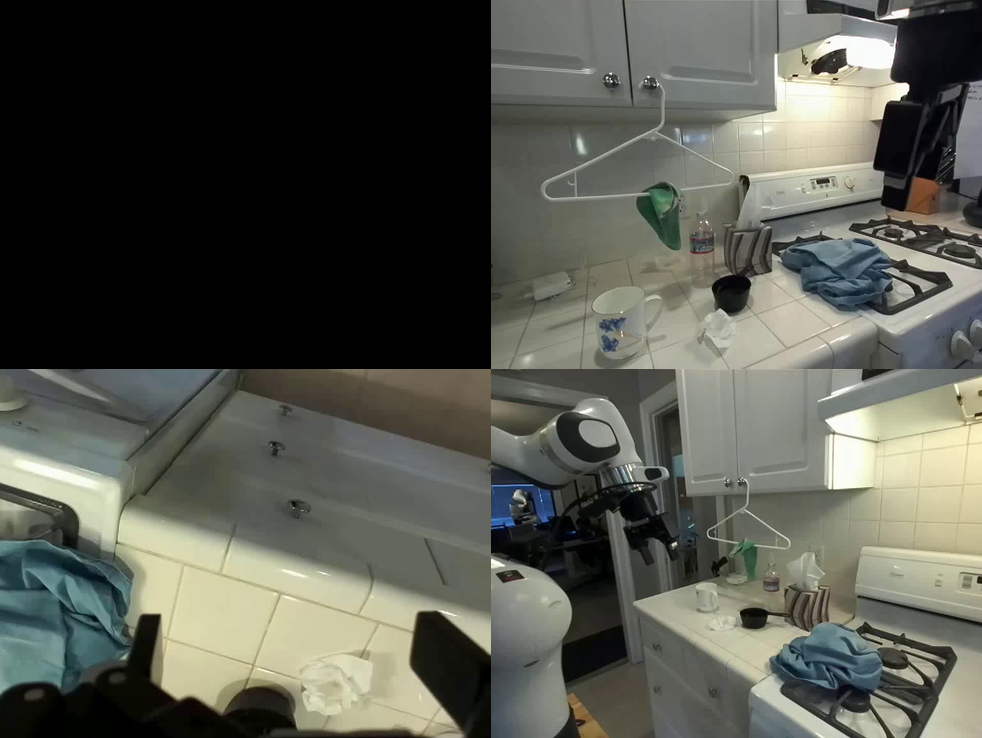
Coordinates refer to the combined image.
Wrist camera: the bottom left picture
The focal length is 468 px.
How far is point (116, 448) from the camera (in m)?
0.512
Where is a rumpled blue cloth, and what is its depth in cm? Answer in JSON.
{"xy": [15, 625], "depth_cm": 51.2}
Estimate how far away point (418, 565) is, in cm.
55.2
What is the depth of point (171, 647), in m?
0.606
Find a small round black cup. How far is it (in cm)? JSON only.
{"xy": [261, 703], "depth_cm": 58.7}
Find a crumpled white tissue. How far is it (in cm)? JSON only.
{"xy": [334, 685], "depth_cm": 56.5}
